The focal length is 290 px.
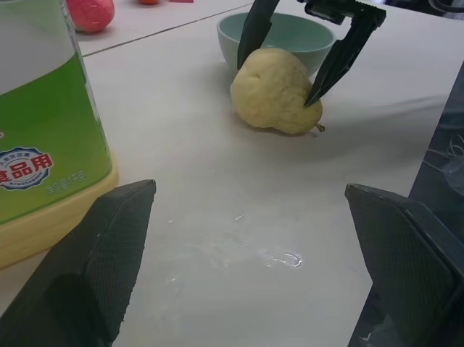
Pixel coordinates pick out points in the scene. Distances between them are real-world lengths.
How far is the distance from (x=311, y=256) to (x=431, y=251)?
133mm

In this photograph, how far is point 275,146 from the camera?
26.4 centimetres

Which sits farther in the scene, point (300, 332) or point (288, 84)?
point (288, 84)

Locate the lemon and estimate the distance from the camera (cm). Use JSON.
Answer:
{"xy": [279, 91], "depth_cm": 24.0}

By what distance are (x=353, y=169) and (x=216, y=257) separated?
0.143 m

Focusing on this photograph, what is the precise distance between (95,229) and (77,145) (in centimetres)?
9.1

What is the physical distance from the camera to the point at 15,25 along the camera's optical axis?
0.312ft

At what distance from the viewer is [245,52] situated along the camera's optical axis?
265 mm

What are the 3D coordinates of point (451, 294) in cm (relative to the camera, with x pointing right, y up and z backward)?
(4.4, -2.4, -5.6)

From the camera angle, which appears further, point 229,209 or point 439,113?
point 439,113

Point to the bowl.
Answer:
(276, 33)

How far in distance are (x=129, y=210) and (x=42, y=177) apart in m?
0.090

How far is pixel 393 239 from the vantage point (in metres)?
0.073

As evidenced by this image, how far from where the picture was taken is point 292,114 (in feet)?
0.815

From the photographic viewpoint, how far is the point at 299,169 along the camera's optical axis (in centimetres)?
24.4

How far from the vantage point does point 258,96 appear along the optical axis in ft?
0.799

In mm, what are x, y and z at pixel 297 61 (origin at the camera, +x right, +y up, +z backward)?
(57, 98, -246)

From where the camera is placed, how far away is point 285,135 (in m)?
0.274

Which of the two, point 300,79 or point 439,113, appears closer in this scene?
point 300,79
